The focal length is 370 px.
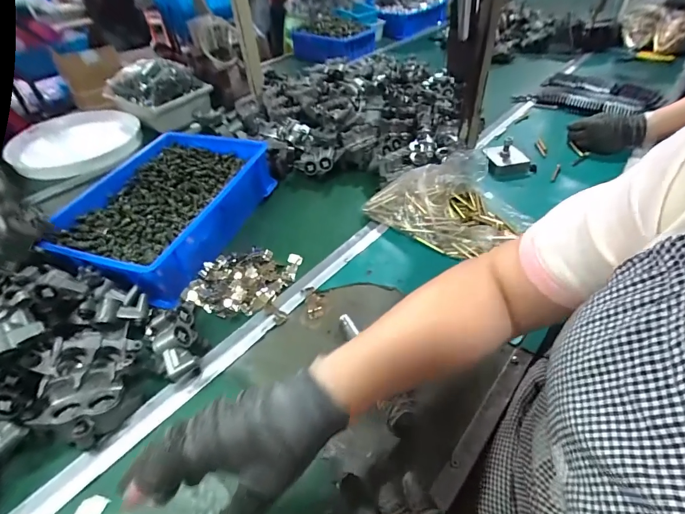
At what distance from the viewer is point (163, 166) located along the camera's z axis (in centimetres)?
72.4

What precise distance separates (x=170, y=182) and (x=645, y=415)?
2.423ft

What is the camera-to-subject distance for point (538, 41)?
1364 mm

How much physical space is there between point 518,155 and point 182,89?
86.7 centimetres

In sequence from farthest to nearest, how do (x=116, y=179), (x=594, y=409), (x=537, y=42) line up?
1. (x=537, y=42)
2. (x=116, y=179)
3. (x=594, y=409)

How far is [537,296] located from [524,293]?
0.037ft

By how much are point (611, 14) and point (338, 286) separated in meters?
1.450

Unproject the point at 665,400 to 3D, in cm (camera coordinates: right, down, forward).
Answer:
(15.5, 6.9, 17.7)

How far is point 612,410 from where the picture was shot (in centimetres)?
19.8

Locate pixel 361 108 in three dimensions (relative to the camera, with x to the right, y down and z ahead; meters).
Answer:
(0.046, -0.365, 0.909)

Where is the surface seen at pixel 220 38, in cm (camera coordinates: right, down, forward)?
(-35.3, -63.3, 107.1)

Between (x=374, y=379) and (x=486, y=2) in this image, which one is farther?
(x=486, y=2)

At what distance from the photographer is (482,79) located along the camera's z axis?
2.143 feet

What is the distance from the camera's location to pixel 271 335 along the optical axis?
0.492 m

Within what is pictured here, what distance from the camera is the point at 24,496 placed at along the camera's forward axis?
37.7 cm

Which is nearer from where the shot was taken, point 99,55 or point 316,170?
point 316,170

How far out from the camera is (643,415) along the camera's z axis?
0.602 feet

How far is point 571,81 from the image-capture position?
1.033 meters

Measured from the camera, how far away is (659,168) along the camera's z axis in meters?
0.232

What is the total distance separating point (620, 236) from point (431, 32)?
5.661 ft

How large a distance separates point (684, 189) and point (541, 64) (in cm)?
142.6

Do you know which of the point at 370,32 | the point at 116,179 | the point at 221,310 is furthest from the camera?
the point at 370,32

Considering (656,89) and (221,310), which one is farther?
(656,89)
